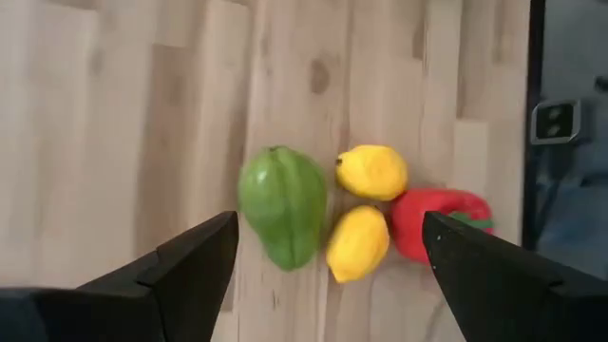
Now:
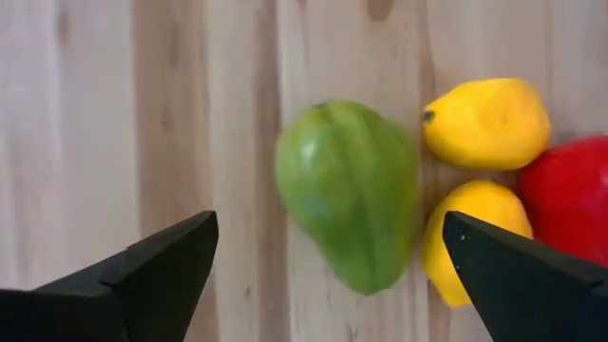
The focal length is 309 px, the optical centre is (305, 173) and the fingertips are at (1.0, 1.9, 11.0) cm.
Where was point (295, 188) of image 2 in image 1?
[250, 198]
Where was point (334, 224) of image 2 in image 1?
[272, 224]
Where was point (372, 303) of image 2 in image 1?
[292, 278]
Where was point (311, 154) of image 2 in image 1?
[263, 178]
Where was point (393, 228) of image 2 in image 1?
[308, 230]
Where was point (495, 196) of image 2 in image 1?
[372, 217]
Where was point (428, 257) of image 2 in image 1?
[329, 250]
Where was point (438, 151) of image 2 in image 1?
[342, 184]
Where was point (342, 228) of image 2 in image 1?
[276, 227]
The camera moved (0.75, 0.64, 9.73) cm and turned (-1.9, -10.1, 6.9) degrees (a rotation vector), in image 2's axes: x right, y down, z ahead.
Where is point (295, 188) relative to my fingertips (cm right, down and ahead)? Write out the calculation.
Same point in image 1: (250, 198)
Lens distortion: small
Corrected for the turn = (250, 198) rotated by (1.9, 10.1, -6.9) degrees = (308, 190)
Disparity in x = 308 - 295 = 13 px
Pixels from centre = 308 - 305 = 3 px
Depth = (focal length * move right - pixels from centre * move ahead) / disparity = (309 * 0.75 - 3 * 9.73) / 13 = (231.75 - 29.19) / 13 = 202.56 / 13 = 15.6 cm
Right of the camera = (x - centre x) * depth / focal length = (295 - 305) * 15.6 / 309 = -0.5 cm
Down from the camera = (y - centre y) * depth / focal length = (188 - 173) * 15.6 / 309 = 0.8 cm
From the fingertips = (right, down, depth) - fingertips = (-0.5, 0.8, 15.6) - (1.0, 1.9, 11.0) = (-1.5, -1.1, 4.6) cm
Between the fingers? no
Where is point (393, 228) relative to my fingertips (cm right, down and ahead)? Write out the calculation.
Same point in image 1: (308, 230)
Lens distortion: small
Corrected for the turn = (308, 230) rotated by (1.9, 10.1, -6.9) degrees = (369, 216)
Disparity in x = 369 - 393 = -24 px
Pixels from centre = 369 - 305 = 64 px
Depth = (focal length * move right - pixels from centre * move ahead) / disparity = (309 * 0.75 - 64 * 9.73) / (-24) = (231.75 - 622.72) / (-24) = -390.97 / (-24) = 16.3 cm
Right of the camera = (x - centre x) * depth / focal length = (393 - 305) * 16.3 / 309 = 4.6 cm
Down from the camera = (y - centre y) * depth / focal length = (228 - 173) * 16.3 / 309 = 2.9 cm
From the fingertips = (right, down, depth) - fingertips = (4.6, 2.9, 16.3) - (1.0, 1.9, 11.0) = (3.6, 1.0, 5.3) cm
Between the fingers? no
